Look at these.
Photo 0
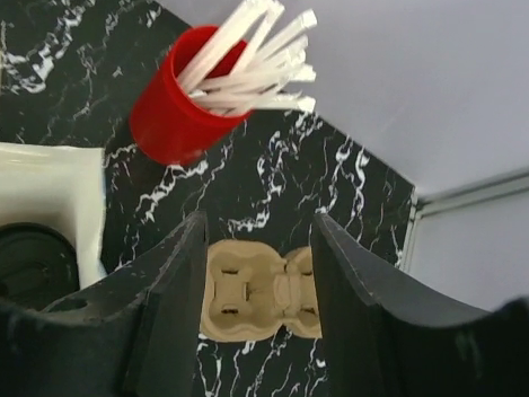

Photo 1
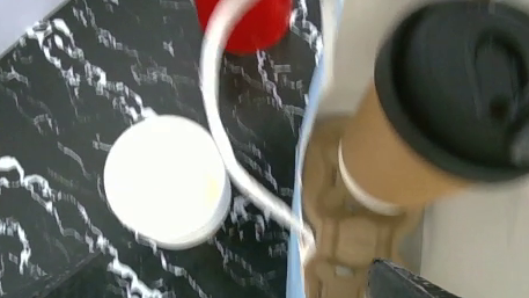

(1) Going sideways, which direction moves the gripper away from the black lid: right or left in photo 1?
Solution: Left.
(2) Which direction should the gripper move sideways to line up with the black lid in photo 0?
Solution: Left.
